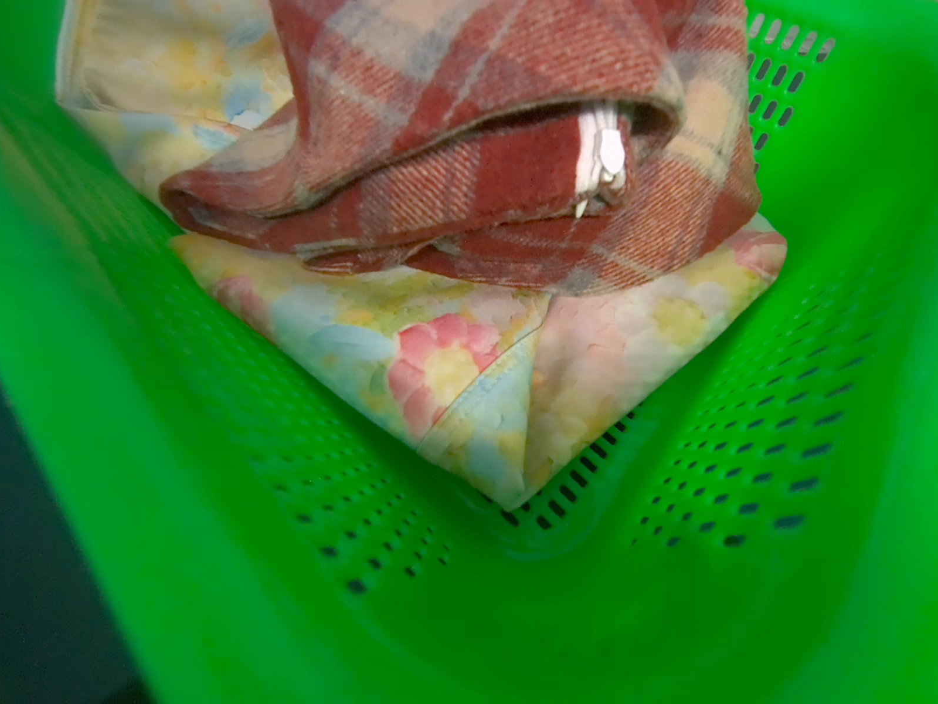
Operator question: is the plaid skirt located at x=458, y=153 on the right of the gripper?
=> no
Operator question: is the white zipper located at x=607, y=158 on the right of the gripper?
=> yes
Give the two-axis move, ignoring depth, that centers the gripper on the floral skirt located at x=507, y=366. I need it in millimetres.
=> 3 mm to the left and 23 mm up
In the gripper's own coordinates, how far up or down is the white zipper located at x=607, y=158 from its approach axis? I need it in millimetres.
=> 83 mm up
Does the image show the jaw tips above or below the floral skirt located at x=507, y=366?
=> below
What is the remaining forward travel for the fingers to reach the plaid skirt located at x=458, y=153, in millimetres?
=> 44 mm
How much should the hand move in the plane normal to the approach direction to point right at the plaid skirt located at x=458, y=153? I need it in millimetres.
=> 15 mm to the left and 83 mm up
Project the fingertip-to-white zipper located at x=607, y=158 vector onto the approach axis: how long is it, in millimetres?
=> 35 mm
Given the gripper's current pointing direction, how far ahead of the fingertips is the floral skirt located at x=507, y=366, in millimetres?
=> 50 mm
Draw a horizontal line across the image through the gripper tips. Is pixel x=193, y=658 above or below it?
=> below
